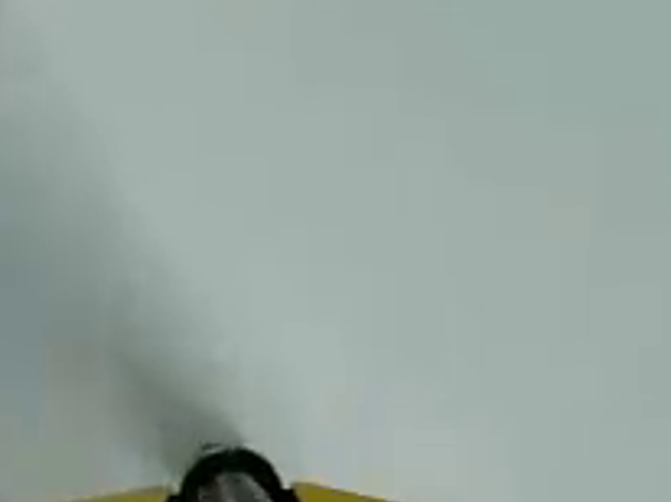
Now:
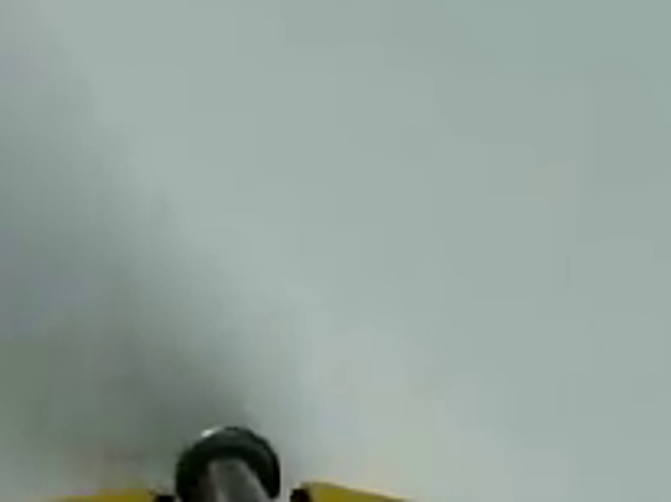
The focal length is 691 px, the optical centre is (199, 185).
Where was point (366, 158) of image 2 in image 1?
[355, 203]
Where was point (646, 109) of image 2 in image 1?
[619, 156]
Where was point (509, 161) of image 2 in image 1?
[487, 206]
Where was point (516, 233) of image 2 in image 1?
[491, 271]
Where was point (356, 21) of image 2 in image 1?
[350, 78]
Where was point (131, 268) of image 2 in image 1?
[144, 299]
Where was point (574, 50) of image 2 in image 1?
[552, 103]
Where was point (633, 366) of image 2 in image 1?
[600, 393]
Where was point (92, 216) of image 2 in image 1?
[110, 252]
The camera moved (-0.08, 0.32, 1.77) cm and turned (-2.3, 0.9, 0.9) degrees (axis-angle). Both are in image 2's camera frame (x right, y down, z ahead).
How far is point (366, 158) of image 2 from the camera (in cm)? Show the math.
Same point in image 1: (355, 203)
Lens distortion: small
With the camera's turn undone = (355, 203) rotated by (2.3, -0.9, -0.9) degrees = (344, 173)
Disparity in x = 344 − 366 = -22 px
Pixels from centre = 344 − 199 = 145 px
Depth = (focal length × move right − pixels from centre × move ahead) / disparity = (691 × (-0.08) − 145 × 1.77) / (-22) = (-55.28 − 256.65) / (-22) = -311.93 / (-22) = 14.2 cm
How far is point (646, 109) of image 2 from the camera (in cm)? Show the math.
Same point in image 1: (619, 156)
Lens distortion: too large to triangulate
Depth by eye ≈ 14.9 cm
